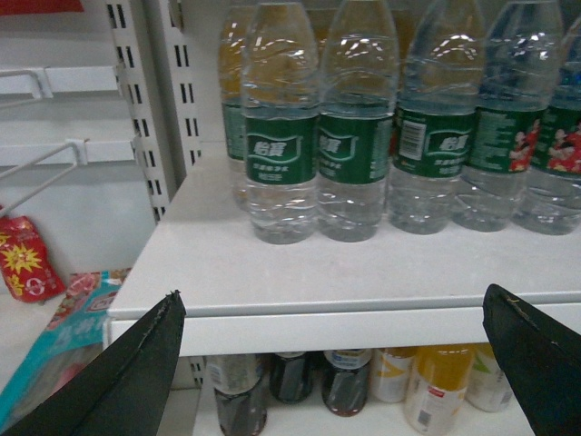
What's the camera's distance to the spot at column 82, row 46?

Around 47.7 centimetres.

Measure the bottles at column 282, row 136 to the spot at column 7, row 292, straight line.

Around 66.8 centimetres.

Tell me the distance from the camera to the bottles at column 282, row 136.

Roughly 28.7 centimetres from the viewpoint.

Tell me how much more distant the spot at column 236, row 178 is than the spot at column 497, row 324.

By about 29.1 centimetres.

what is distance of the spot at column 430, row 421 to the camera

The camera is 45.6 centimetres from the spot at column 430, row 421.

